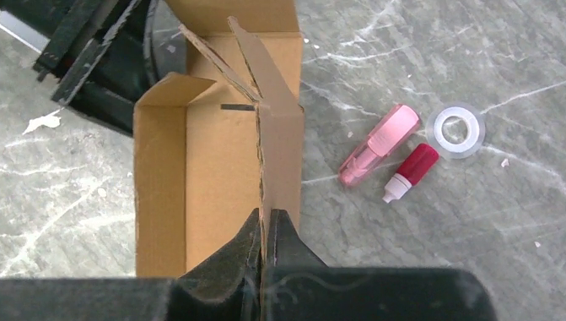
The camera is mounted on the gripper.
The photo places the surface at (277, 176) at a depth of 5.7 in.
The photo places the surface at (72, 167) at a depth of 12.8 in.
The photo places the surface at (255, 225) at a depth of 4.7 in.
